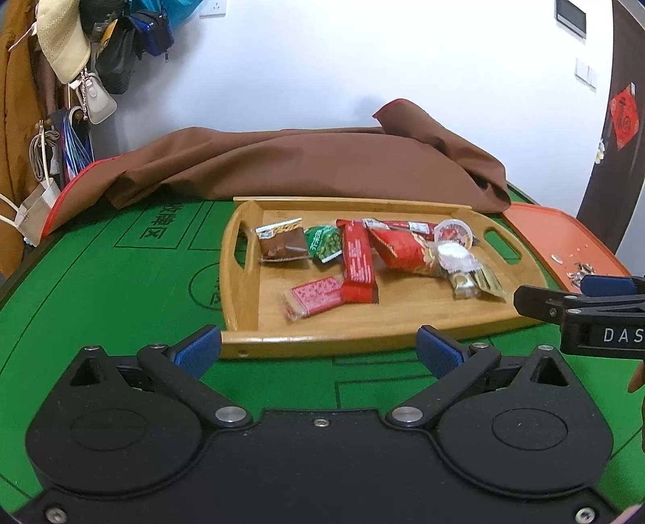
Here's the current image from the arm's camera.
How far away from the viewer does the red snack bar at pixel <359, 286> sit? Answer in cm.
Looks like 27.1 cm.

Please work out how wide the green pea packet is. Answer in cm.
Just about 3.5 cm.

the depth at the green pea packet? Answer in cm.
It's roughly 31.2 cm from the lens.

